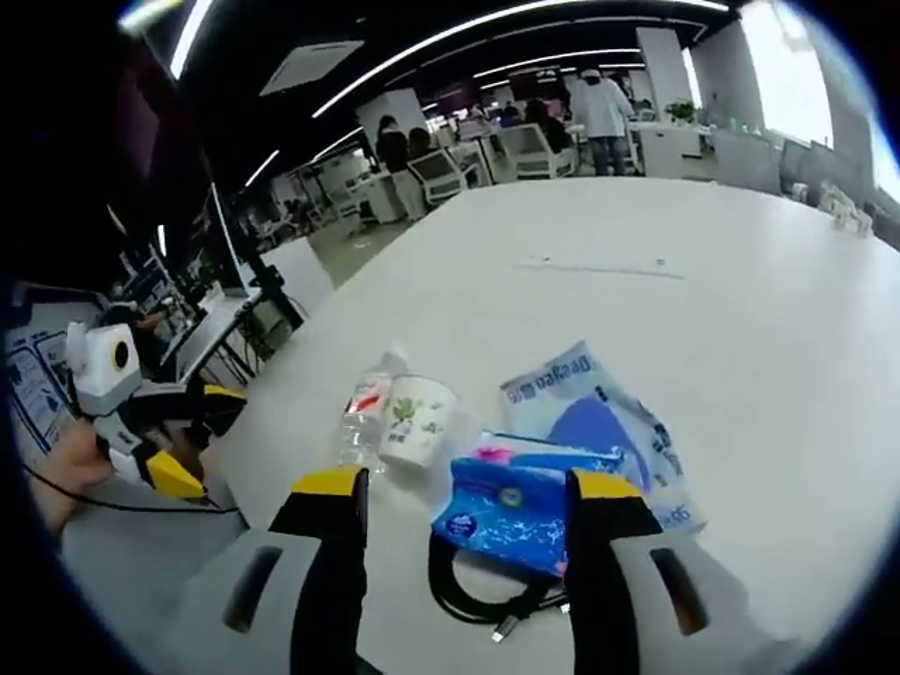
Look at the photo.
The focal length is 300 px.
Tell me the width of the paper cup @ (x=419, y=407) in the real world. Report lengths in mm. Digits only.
61
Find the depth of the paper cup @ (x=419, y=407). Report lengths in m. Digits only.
0.260
